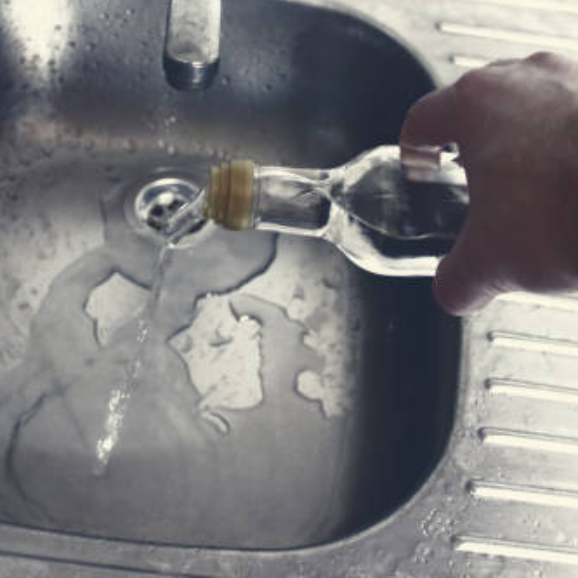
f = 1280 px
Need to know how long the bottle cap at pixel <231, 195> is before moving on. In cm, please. 3.1 cm
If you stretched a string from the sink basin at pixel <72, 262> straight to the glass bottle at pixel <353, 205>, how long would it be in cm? 19.7 cm
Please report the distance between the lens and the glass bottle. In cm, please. 65.4 cm
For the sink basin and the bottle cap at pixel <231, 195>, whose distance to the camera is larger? the sink basin
